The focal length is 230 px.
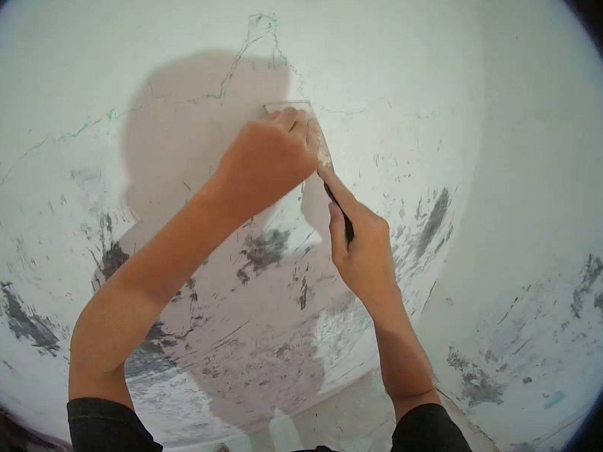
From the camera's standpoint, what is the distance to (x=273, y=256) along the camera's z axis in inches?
15.26

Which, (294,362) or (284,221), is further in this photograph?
(294,362)

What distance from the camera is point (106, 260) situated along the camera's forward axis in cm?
23.7

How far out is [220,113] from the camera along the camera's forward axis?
242mm

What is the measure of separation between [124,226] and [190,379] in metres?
0.438

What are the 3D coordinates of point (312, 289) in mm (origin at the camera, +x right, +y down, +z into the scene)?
(24, 137, 484)

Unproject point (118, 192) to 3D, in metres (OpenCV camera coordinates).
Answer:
(-0.219, -0.040, 0.213)

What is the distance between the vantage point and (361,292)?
249mm

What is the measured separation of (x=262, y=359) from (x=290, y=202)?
43.7 cm

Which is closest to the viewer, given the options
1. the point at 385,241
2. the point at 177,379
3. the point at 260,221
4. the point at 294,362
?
the point at 385,241

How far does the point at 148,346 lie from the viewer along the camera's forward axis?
33.3 centimetres

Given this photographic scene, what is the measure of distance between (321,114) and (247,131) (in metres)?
0.162

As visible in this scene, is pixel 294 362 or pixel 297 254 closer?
pixel 297 254

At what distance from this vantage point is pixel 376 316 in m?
0.254

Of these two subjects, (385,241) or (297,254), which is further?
(297,254)

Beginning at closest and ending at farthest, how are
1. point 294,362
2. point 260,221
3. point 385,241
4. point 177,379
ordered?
point 385,241, point 260,221, point 177,379, point 294,362

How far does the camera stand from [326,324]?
1.953 ft

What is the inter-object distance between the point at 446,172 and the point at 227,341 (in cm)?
73.3

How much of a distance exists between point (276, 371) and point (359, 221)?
589 mm

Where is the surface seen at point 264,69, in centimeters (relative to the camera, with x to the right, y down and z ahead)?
(-4.4, -19.6, 23.8)

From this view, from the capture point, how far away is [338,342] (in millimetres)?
699

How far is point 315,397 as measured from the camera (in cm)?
96.5

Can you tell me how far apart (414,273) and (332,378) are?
0.617 m
